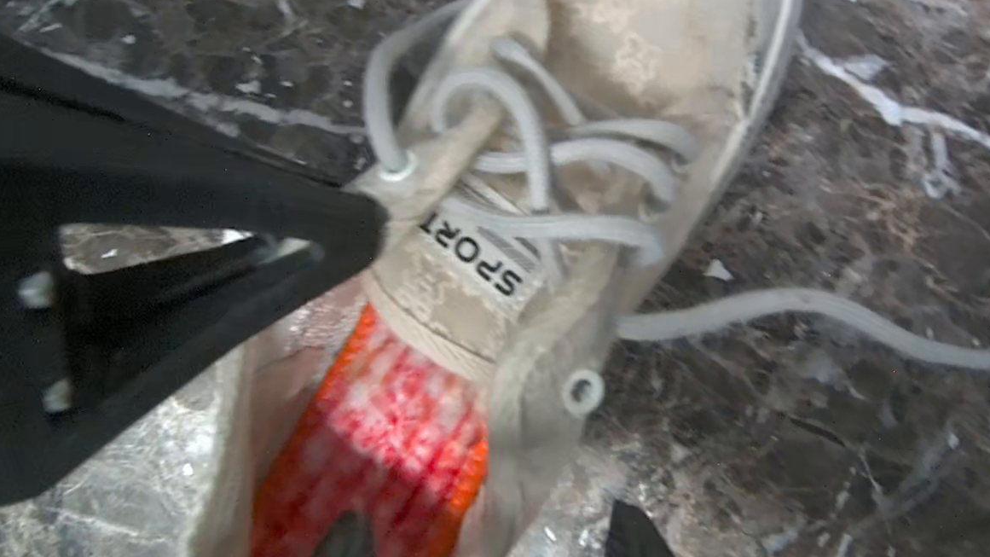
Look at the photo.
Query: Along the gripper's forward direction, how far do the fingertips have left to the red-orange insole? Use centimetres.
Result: The approach depth from the fingertips to the red-orange insole is about 4.6 centimetres.
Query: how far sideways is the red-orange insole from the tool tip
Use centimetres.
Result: Taken left-right from the claw, the red-orange insole is located 2.7 centimetres to the left.
